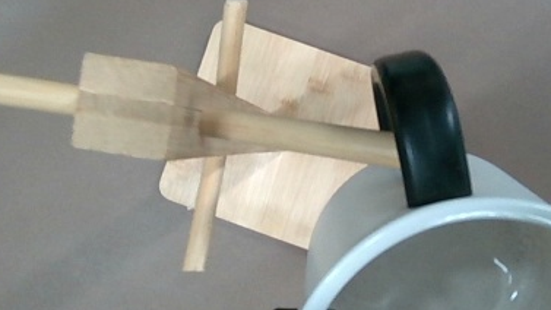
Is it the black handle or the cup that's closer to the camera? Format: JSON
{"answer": "black handle"}
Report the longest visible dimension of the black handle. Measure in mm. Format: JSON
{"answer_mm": 40}
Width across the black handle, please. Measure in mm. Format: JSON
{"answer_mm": 16}
